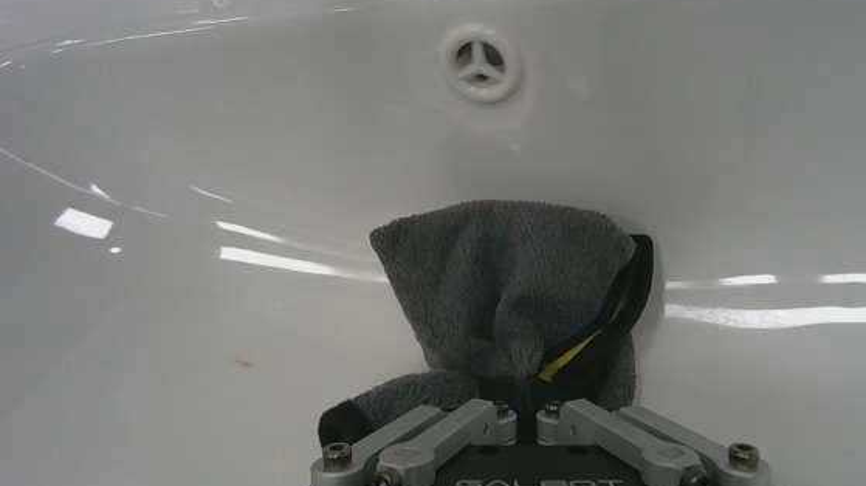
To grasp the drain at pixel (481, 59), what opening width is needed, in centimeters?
2.8 centimeters.
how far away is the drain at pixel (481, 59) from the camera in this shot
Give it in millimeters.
212 millimeters.
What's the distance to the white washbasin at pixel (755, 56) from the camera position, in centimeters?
18.2 centimeters.
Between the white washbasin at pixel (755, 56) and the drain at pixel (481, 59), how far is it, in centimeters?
8.9 centimeters.
